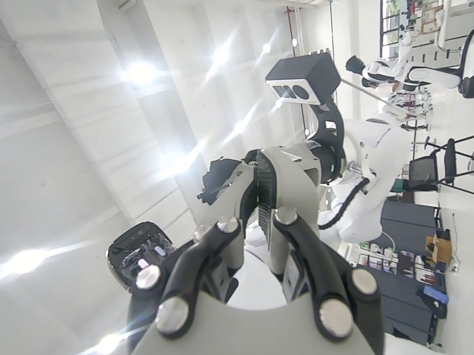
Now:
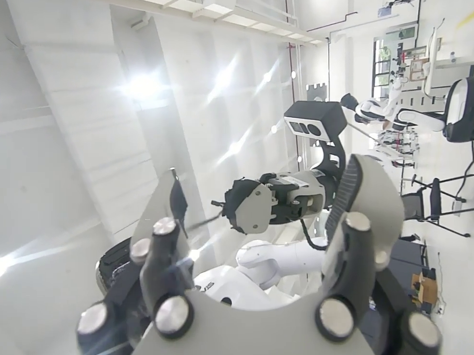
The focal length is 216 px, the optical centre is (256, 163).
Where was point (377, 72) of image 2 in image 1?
[385, 30]
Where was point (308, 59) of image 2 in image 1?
[309, 23]
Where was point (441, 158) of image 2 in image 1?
[456, 116]
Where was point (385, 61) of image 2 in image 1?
[394, 15]
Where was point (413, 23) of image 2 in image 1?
out of view
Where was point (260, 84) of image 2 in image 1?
[259, 57]
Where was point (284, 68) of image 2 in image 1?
[284, 36]
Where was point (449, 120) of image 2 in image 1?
[466, 75]
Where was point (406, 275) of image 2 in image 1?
[420, 238]
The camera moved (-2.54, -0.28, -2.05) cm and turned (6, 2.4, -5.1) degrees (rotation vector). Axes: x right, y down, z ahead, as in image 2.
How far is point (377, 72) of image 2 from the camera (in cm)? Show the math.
Same point in image 1: (385, 30)
Lens distortion: small
Corrected for the turn = (385, 30) rotated by (-6, -2.4, 5.1) degrees = (376, 72)
Shift in x = 376 - 377 = -1 px, too small to triangulate
Estimated depth ≈ 599.1 cm
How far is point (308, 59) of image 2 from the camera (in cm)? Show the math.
Same point in image 1: (309, 23)
Lens distortion: small
Corrected for the turn = (309, 23) rotated by (-6, -2.4, 5.1) degrees = (307, 59)
Shift in x = 307 - 308 = -1 px, too small to triangulate
Estimated depth ≈ 714.2 cm
